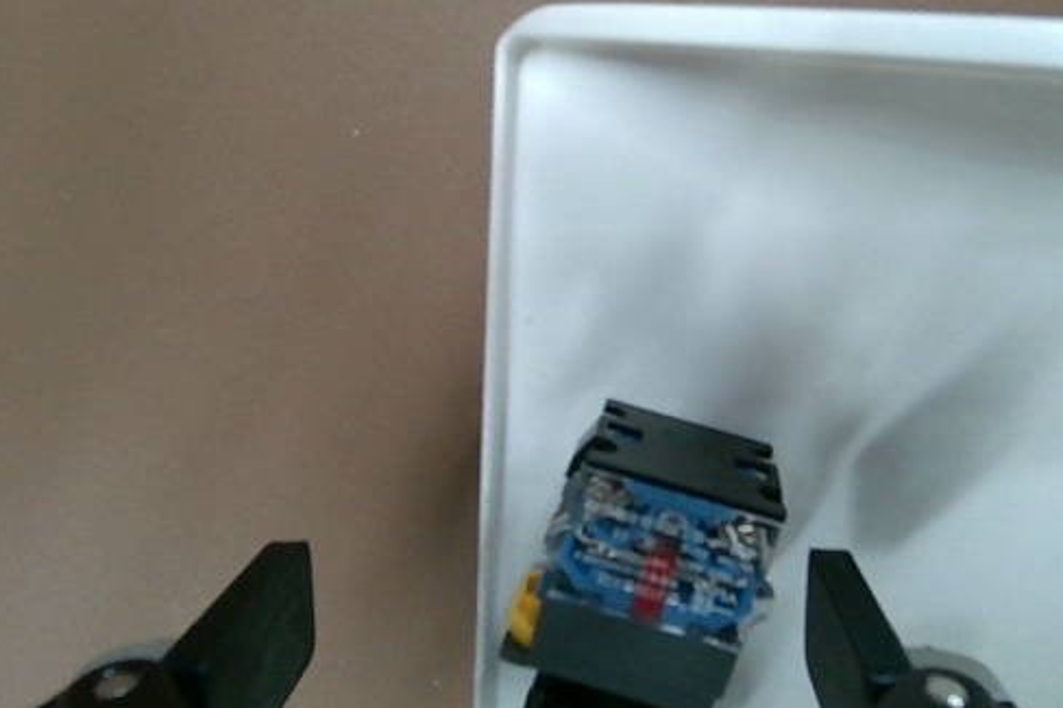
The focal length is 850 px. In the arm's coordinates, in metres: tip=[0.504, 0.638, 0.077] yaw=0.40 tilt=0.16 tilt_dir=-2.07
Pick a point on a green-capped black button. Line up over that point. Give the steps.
Green-capped black button: at (654, 560)
Spot straight below the gripper: (566, 569)
Gap right in the picture ≈ 0.018 m
Gap up in the picture ≈ 0.012 m
Picture right, in the arm's axes = (cos(yaw), sin(yaw)) = (cos(0.40), sin(0.40)) = (0.921, 0.389)
Picture up, in the arm's axes = (-sin(yaw), cos(yaw)) = (-0.389, 0.921)
Move = gap right × picture right + gap up × picture up = 0.018 × (0.921, 0.389) + 0.012 × (-0.389, 0.921) = (0.012, 0.018) m
Target = tip + move = (0.504, 0.638) + (0.012, 0.018) = (0.516, 0.656) m
Distance to move = √(0.012² + 0.018²) = 0.022 m
Lined up to begin with (within 0.02 m)? 0.022 ≥ 0.02, so no
